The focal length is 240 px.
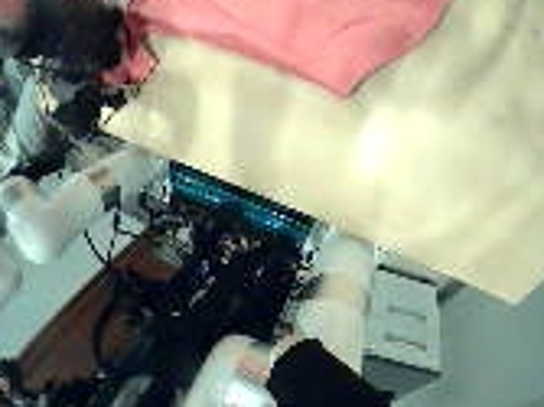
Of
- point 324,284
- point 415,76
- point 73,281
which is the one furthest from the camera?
point 73,281

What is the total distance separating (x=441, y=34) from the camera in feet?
0.625

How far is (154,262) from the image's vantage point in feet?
5.522

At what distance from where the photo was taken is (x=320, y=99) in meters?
0.280

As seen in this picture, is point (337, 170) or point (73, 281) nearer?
point (337, 170)

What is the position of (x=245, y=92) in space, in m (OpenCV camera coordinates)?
(-0.034, -0.147, 0.308)

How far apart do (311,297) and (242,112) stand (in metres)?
0.265

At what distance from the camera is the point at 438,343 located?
0.913 metres

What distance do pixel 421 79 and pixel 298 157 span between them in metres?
0.182

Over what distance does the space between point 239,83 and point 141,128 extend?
0.226 metres

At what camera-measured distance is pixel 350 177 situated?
1.049 ft

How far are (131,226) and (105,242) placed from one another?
244 mm

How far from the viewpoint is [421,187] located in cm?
28.7

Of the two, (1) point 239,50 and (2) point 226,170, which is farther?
(2) point 226,170

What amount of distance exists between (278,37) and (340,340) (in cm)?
34.4

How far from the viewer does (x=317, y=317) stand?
0.268m

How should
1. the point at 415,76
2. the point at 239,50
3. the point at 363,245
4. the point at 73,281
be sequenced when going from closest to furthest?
the point at 415,76, the point at 239,50, the point at 363,245, the point at 73,281

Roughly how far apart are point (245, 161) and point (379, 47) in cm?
23.6

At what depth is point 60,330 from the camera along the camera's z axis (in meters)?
1.058

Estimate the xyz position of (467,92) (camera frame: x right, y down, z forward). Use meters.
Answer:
(0.214, -0.120, 0.210)

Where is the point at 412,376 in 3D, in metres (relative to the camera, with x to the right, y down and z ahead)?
(0.626, 0.759, 0.851)

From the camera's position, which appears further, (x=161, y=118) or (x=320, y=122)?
(x=161, y=118)

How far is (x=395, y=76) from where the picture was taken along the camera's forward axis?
0.770 ft
